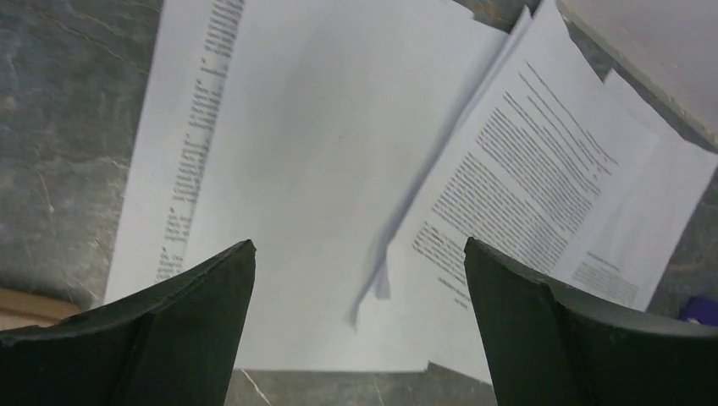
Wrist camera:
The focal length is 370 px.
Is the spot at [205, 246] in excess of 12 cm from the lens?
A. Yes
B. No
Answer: A
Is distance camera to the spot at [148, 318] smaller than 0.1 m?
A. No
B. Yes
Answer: B
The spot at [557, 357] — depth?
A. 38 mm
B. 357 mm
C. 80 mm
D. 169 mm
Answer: C
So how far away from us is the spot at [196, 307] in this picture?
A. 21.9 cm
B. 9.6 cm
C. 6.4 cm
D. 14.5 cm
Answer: B
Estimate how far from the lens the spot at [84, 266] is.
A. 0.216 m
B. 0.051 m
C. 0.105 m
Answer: A
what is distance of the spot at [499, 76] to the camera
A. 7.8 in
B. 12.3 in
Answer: B
